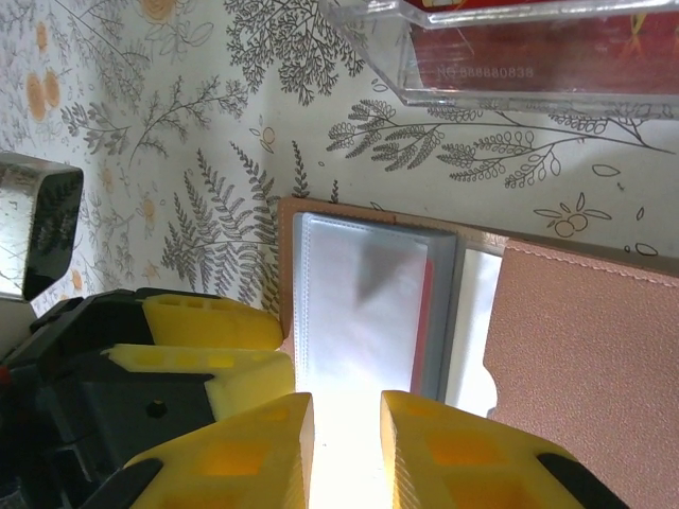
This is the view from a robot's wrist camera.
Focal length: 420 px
sideways offset of the card at [428, 308] from fingertips: right: 28mm
forward gap from the fingertips along the gripper's axis to the card at [428, 308]: 48mm
